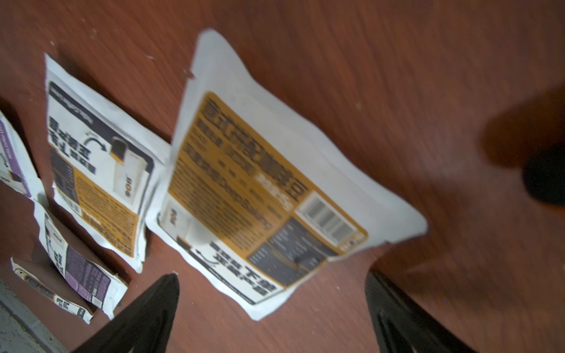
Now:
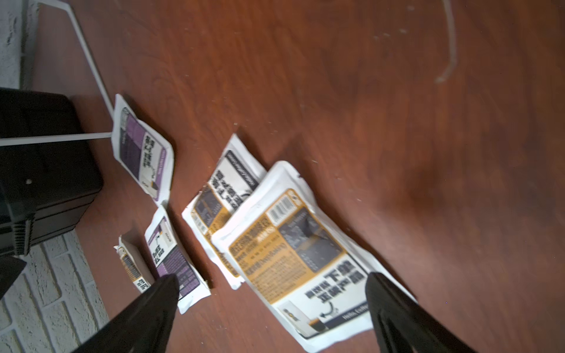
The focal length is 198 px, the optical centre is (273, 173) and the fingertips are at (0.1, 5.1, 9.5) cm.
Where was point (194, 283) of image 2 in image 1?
[104, 281]
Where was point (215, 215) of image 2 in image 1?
[73, 183]
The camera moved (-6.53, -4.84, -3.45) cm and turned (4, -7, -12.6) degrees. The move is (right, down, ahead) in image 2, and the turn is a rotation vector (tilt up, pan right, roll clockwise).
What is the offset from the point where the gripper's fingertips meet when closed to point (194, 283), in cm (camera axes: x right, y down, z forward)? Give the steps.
Same point in image 1: (104, 281)
Lens distortion: small
Corrected for the turn = (104, 281) rotated by (-4, 7, 12.6) degrees = (119, 253)
Disparity in x = 119 − 194 = -75 px
Pixels from centre = 119 − 273 = -154 px
Depth = (focal length × move right − pixels from centre × move ahead) ÷ disparity = (198 × (-6.53) − (-154) × (-3.45)) ÷ (-75) = (-1292.94 − 531.3) ÷ (-75) = -1824.24 ÷ (-75) = 24.3 cm
Right of the camera ≈ -9.7 cm
Down from the camera ≈ 12.6 cm
Offset = (right, down, depth) − fingertips = (-9.7, 12.6, 24.3) − (0.1, 5.1, 9.5) = (-9.8, 7.5, 14.8) cm
Between the fingers? no
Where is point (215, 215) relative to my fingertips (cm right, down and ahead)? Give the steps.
Same point in image 1: (73, 183)
Lens distortion: small
Corrected for the turn = (73, 183) rotated by (-4, 7, 12.6) degrees = (118, 158)
Disparity in x = 118 − 215 = -97 px
Pixels from centre = 118 − 273 = -155 px
Depth = (focal length × move right − pixels from centre × move ahead) ÷ disparity = (198 × (-6.53) − (-155) × (-3.45)) ÷ (-97) = (-1292.94 − 534.75) ÷ (-97) = -1827.69 ÷ (-97) = 18.8 cm
Right of the camera ≈ -5.4 cm
Down from the camera ≈ 3.7 cm
Offset = (right, down, depth) − fingertips = (-5.4, 3.7, 18.8) − (0.1, 5.1, 9.5) = (-5.5, -1.4, 9.3) cm
Between the fingers? no
